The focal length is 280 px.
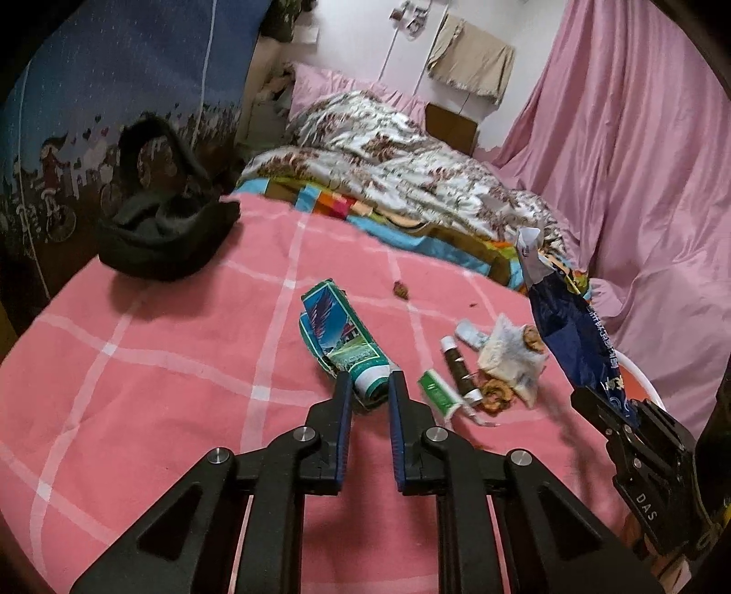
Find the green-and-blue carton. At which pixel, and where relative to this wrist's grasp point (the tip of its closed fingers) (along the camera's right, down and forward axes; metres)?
[341, 338], offset (-0.012, -0.020, 0.007)

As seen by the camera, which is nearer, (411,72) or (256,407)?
(256,407)

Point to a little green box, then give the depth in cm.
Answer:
[439,393], 14.1 cm

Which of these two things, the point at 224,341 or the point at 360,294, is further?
the point at 360,294

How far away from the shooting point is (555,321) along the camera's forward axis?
0.511 ft

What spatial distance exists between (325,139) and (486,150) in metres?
1.688

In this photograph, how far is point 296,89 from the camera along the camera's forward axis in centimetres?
151.1

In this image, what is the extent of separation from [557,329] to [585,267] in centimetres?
118.9

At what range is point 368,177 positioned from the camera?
0.811 meters

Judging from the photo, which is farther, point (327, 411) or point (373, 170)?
point (373, 170)

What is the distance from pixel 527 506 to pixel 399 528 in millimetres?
84

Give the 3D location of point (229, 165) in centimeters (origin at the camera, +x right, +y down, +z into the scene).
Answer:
(-83.8, -87.0, 140.8)

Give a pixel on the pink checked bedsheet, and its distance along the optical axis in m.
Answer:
(160, 366), 0.121 m

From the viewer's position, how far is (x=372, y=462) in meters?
0.124

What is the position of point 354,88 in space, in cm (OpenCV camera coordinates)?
(-9.9, -183.4, 181.5)

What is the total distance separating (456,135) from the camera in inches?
83.24

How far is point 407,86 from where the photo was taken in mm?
1896

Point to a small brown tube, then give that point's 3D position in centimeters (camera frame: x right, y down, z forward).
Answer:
(459, 370), at (6.4, 4.3, 18.3)

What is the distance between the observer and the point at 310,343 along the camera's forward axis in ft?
0.475

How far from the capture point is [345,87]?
1.788 metres

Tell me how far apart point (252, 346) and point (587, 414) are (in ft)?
0.702
